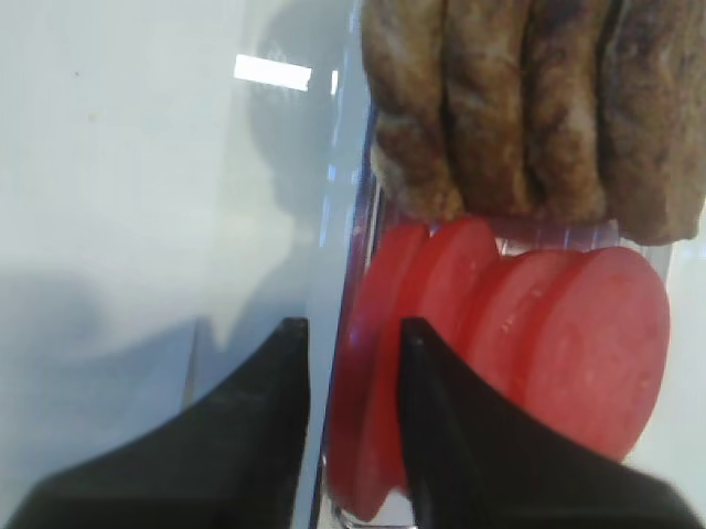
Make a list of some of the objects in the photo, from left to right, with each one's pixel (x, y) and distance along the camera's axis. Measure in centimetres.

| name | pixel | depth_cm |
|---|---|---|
| brown sausage patty | [403, 39] | 11.1 |
| brown sausage patty | [484, 38] | 11.3 |
| brown sausage patty | [563, 38] | 12.1 |
| brown sausage patty | [653, 82] | 13.0 |

